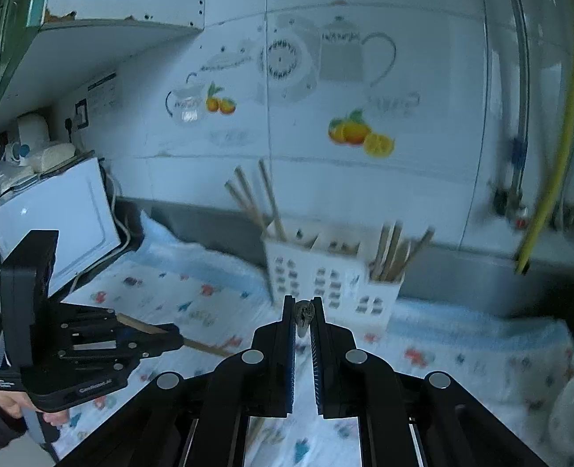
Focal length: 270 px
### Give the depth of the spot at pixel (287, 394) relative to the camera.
70 mm

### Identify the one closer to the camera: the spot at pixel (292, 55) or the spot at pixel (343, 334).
the spot at pixel (343, 334)

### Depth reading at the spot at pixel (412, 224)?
396 mm

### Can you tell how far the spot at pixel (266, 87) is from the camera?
384 mm

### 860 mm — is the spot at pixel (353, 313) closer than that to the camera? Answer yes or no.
yes

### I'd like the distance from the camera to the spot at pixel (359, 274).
327 mm

